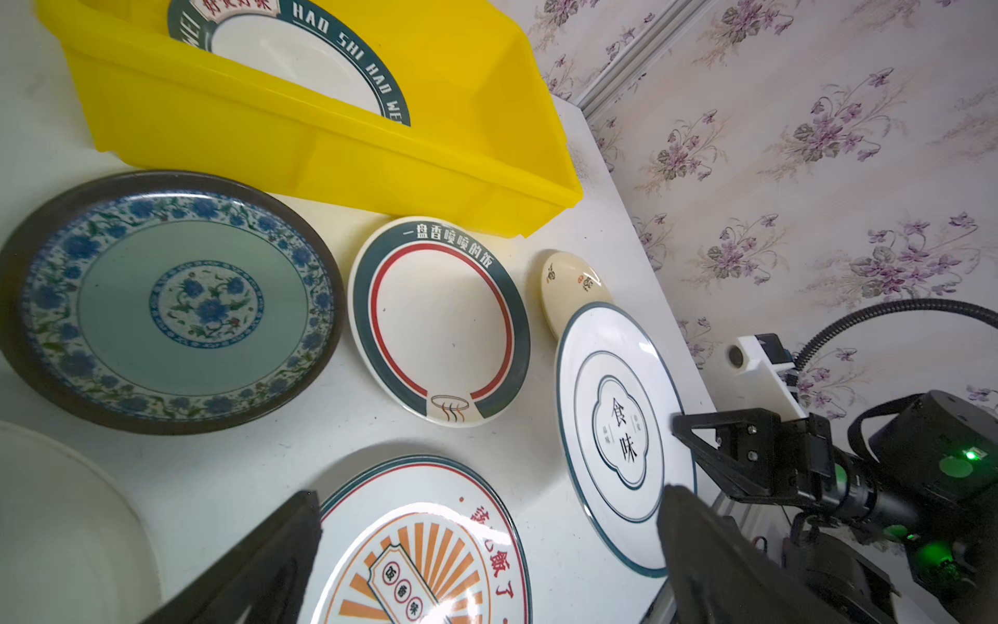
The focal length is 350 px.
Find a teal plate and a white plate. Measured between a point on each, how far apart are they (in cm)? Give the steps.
Teal plate: pixel (171, 287), depth ≈ 20.1 cm
White plate: pixel (618, 399), depth ≈ 27.8 cm
Offset across the image ≈ 29.7 cm
Depth offset = 27.8 - 20.1 = 7.7 cm
Total distance = √(offset across the image² + depth offset²) = √(29.7² + 7.7²) = 30.7 cm
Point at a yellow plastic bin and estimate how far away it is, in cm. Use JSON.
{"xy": [178, 109], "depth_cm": 18.0}
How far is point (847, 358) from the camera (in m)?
0.559
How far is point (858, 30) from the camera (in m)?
0.514
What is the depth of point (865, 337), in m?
0.543
